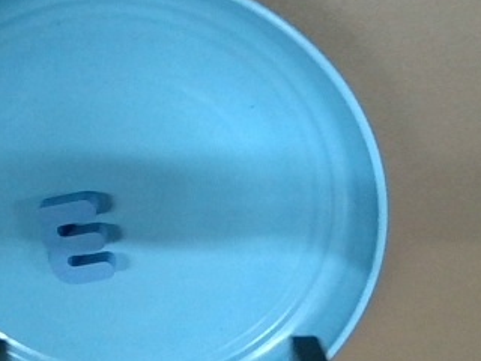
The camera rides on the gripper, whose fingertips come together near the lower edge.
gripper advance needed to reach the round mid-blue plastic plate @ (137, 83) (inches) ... 2.1
